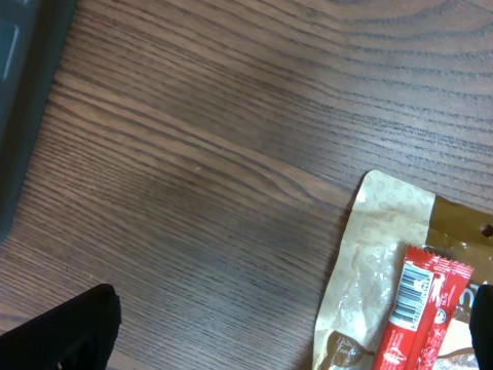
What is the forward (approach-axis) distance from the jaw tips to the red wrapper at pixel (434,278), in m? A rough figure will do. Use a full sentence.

Only counting the approach direction, the red wrapper at pixel (434,278) is forward of the fingertip plane by 0.06 m.

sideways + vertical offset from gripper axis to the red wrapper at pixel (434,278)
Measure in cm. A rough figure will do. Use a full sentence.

Aligning the claw with the red wrapper at pixel (434,278) in the gripper's frame takes 7 cm right and 5 cm down.

